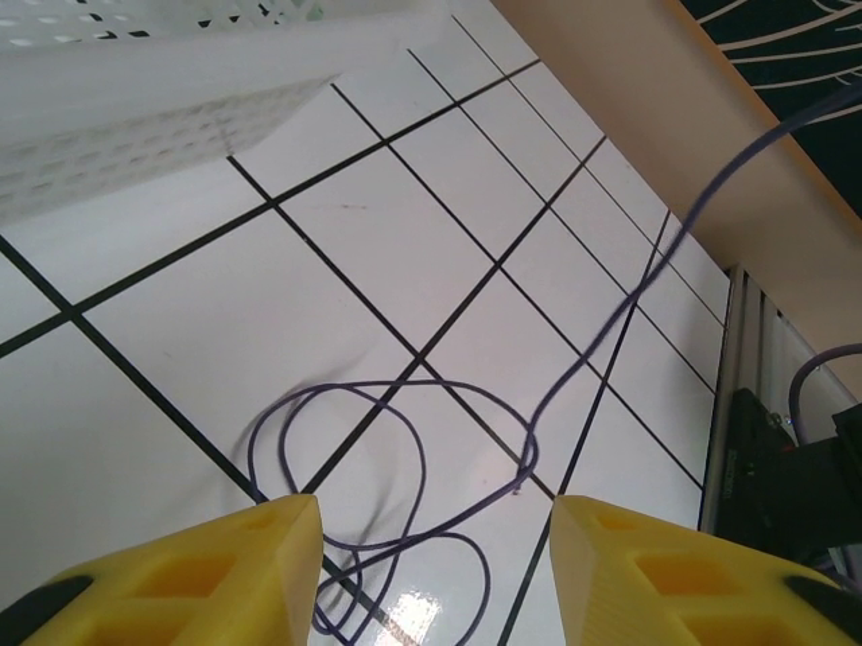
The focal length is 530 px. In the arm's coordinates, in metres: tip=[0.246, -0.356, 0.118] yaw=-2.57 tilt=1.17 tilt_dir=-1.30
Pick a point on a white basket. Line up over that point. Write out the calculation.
White basket: pixel (124, 93)
Going straight down, the gripper lands at: (238, 595)
Gap right in the picture ≈ -0.072 m
Gap up in the picture ≈ 0.070 m
Picture right, in the arm's axes = (cos(yaw), sin(yaw)) = (cos(-2.57), sin(-2.57)) = (-0.841, -0.541)
Picture up, in the arm's axes = (-sin(yaw), cos(yaw)) = (0.541, -0.841)
Move = gap right × picture right + gap up × picture up = -0.072 × (-0.841, -0.541) + 0.070 × (0.541, -0.841) = (0.098, -0.020) m
New position = tip + move = (0.246, -0.356) + (0.098, -0.020) = (0.344, -0.376) m
Length of the move = √(0.098² + (-0.020)²) = 0.100 m
Lined up before moving (within 0.02 m)? 0.100 ≥ 0.02, so no
